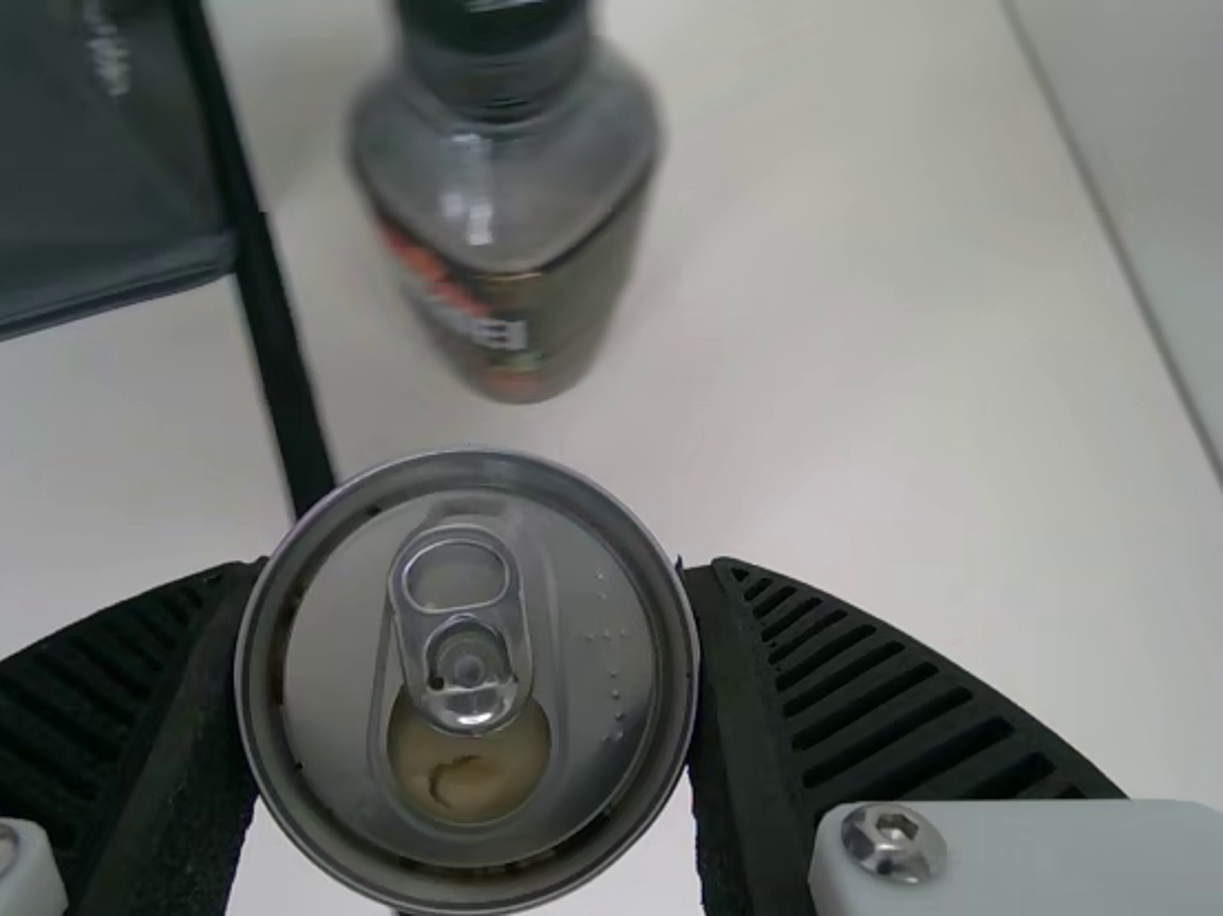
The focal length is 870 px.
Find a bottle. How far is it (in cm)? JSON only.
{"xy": [504, 144], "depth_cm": 17.6}
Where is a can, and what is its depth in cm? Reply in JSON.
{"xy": [469, 638], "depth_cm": 9.4}
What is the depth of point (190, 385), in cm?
31.5
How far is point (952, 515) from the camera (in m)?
0.30
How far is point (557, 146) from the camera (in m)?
0.18
